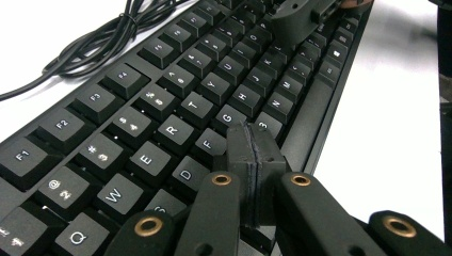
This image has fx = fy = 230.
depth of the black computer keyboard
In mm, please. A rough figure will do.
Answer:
About 111 millimeters.
